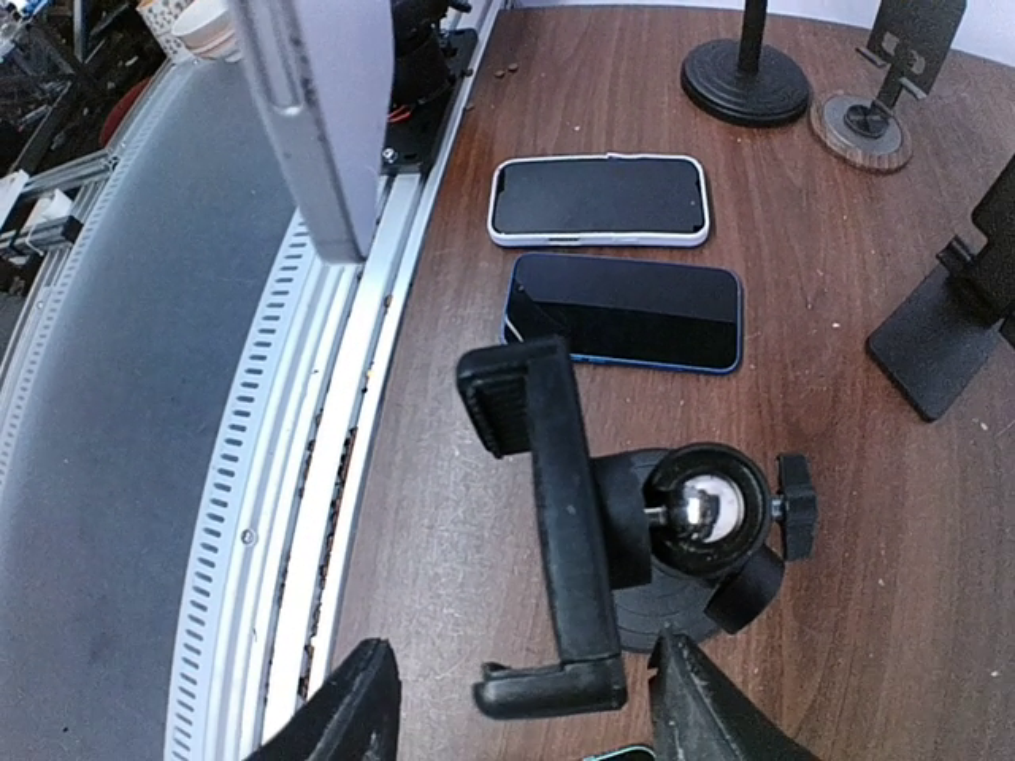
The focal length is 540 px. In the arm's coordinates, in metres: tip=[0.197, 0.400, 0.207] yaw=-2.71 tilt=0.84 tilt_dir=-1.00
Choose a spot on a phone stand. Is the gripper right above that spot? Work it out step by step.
Phone stand: pixel (858, 127)
Going straight down, the gripper lands at: (524, 665)
Offset right in the picture ≈ 0.254 m
Offset up in the picture ≈ 0.329 m
Picture right, in the arm's axes = (cos(yaw), sin(yaw)) = (cos(-2.71), sin(-2.71)) = (-0.908, -0.418)
Picture up, in the arm's axes = (-sin(yaw), cos(yaw)) = (0.418, -0.908)
Move = offset right × picture right + offset up × picture up = 0.254 × (-0.908, -0.418) + 0.329 × (0.418, -0.908) = (-0.093, -0.405) m
New position = tip + move = (0.197, 0.400) + (-0.093, -0.405) = (0.104, -0.005) m
Distance to move = √((-0.093)² + (-0.405)²) = 0.416 m
Lined up (within 0.02 m)? 0.416 ≥ 0.02, so no
